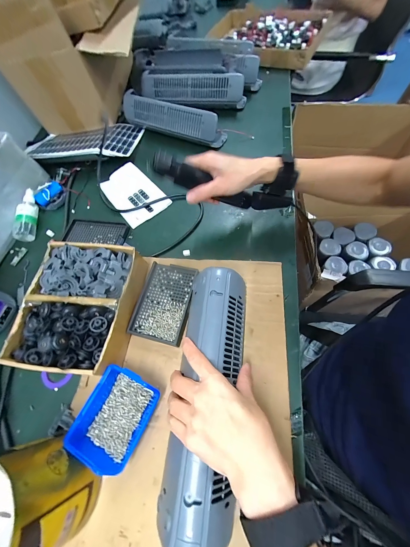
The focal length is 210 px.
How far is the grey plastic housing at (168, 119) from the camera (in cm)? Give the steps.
Edges: (122, 106), (227, 135)
Real size ~ 28.7 cm
Size in pixels = sqrt((227 - 122)**2 + (135 - 106)**2) = 109 px
Distance = focal length * real size / size in pixels = 210 * 28.7 / 109 = 55.3 cm
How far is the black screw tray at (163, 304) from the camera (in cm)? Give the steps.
Edges: (173, 265), (152, 340)
Real size ~ 13.9 cm
Size in pixels = sqrt((173 - 152)**2 + (340 - 265)**2) = 78 px
Distance = focal length * real size / size in pixels = 210 * 13.9 / 78 = 37.4 cm
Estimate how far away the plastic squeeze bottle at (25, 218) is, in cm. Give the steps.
Edges: (29, 188), (23, 241)
Real size ~ 12.8 cm
Size in pixels = sqrt((29 - 23)**2 + (241 - 188)**2) = 53 px
Distance = focal length * real size / size in pixels = 210 * 12.8 / 53 = 50.7 cm
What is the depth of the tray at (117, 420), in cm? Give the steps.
Edges: (140, 376), (86, 466)
Real size ~ 14.9 cm
Size in pixels = sqrt((140 - 86)**2 + (466 - 376)**2) = 105 px
Distance = focal length * real size / size in pixels = 210 * 14.9 / 105 = 29.8 cm
